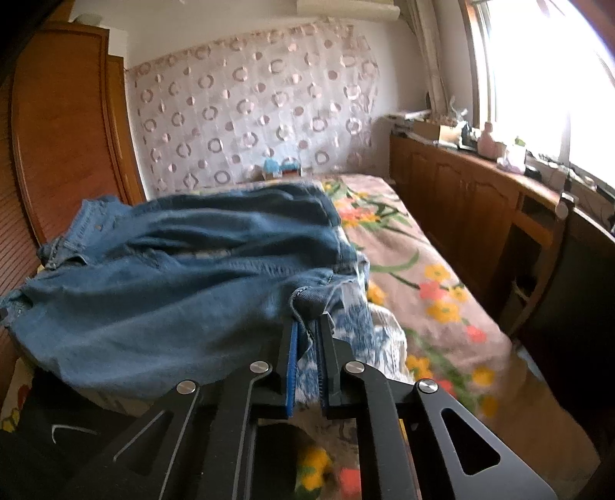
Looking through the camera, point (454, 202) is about 1.19 m away.
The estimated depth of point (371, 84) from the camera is 1.54 m.
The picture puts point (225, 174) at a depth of 1.96 m.
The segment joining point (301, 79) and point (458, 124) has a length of 1.25 m.
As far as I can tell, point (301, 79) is 1.51 m from the camera.
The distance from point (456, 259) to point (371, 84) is 1.55 m.
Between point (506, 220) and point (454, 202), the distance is 0.43 m.
